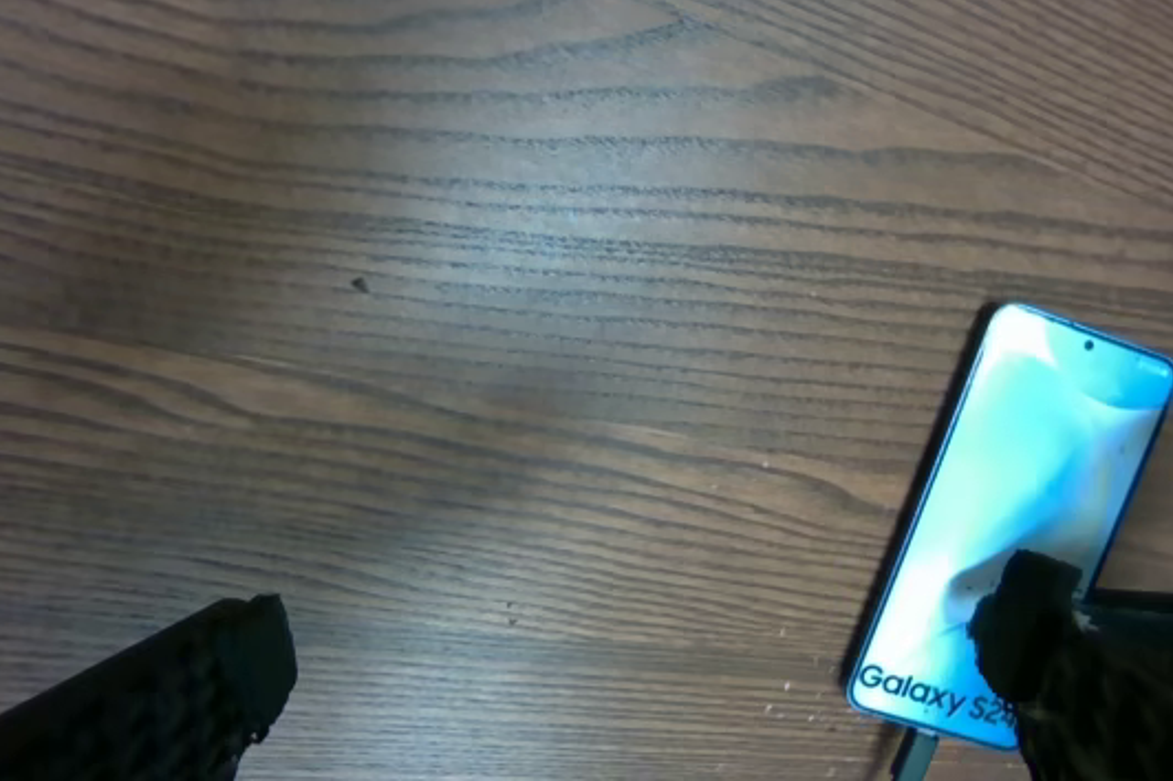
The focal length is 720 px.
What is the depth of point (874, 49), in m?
0.221
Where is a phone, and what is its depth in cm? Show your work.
Location: (1066, 391)
Endpoints: (937, 731), (1090, 330)
Size in pixels = √((1090 − 937)² + (731 − 330)²) = 429 px
Physical size ≈ 15.9 cm
Distance from the camera = focal length × physical size / size in pixels = 720 × 15.9 / 429 = 26.7 cm
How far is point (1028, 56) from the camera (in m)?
0.238
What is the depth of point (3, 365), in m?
0.171
